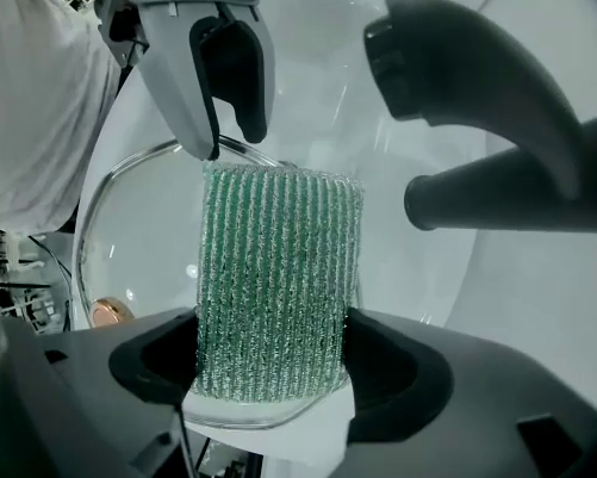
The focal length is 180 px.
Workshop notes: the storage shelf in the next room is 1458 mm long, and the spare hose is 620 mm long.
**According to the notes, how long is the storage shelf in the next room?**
The storage shelf is 1458 mm long.

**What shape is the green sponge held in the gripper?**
It is roughly rectangular.

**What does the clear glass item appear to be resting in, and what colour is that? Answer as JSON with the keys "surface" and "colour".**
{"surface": "basin", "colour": "white"}

**How far does the green scrub sponge at x=275, y=261 lie from the point of view of this shot (centimetres)? Number only.**
9

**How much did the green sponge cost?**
I can't tell the sponge's price from the photo.

